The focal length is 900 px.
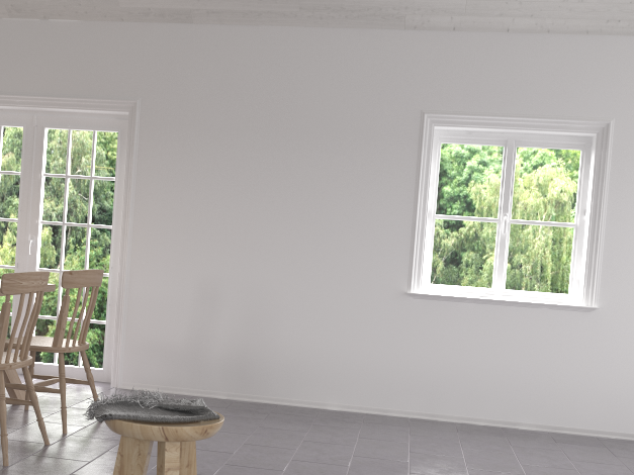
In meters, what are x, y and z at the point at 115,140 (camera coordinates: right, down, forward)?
(-1.50, -0.72, 6.65)

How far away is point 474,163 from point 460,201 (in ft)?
0.93

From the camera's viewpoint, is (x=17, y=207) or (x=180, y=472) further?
(x=17, y=207)

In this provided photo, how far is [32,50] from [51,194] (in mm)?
1064

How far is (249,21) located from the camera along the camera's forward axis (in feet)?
20.7

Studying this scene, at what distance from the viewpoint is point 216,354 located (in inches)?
249

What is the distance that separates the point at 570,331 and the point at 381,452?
5.90ft

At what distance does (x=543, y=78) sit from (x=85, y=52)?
320 centimetres

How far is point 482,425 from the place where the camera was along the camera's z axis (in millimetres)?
6081

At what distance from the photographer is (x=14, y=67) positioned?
6.52m

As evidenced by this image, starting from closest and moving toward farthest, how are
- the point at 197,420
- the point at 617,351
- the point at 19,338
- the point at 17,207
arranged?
1. the point at 197,420
2. the point at 19,338
3. the point at 617,351
4. the point at 17,207

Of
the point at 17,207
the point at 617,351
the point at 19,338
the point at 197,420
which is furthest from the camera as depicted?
the point at 17,207

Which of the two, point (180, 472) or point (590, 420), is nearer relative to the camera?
point (180, 472)

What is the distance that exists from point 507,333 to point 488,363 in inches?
9.4

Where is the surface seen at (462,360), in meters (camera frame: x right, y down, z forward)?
(0.99, 0.84, 6.14)

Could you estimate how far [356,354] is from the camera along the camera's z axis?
6215 mm

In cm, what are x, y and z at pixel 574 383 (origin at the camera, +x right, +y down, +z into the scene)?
(171, 98, 606)

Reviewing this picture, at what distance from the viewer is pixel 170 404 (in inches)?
126

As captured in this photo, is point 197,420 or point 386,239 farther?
point 386,239

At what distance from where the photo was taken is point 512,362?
6.11m

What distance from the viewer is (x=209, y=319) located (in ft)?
20.8

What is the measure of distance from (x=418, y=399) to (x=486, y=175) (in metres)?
1.63

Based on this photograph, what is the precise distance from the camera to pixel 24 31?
21.4 ft
